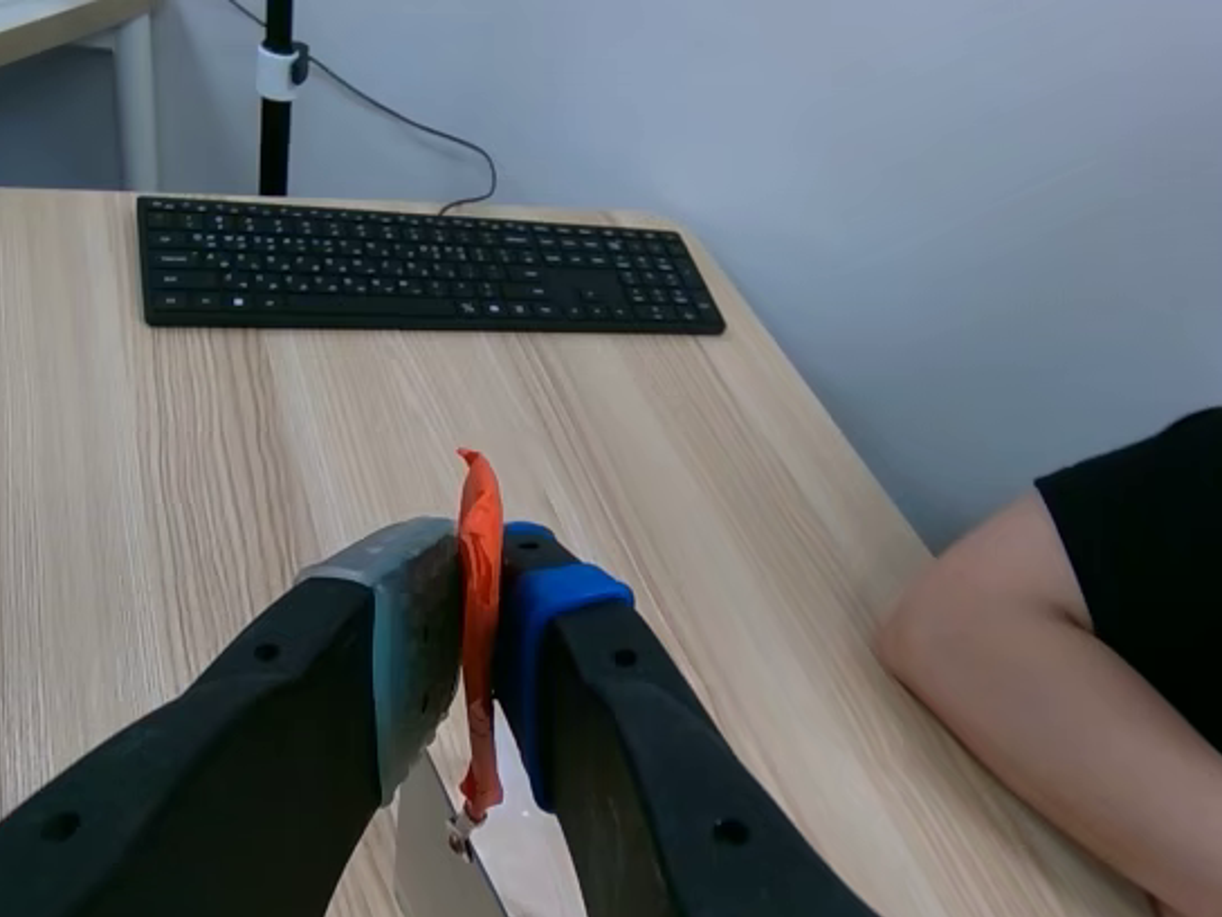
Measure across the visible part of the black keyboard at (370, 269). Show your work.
Real size ~ 41.3 cm
Endpoints: (142, 261), (703, 282)
Apparent size = sqrt((703 - 142)**2 + (282 - 261)**2) = 561 px
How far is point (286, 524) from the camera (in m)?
0.470
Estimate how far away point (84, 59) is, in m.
0.840
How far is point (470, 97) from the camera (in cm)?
79.2
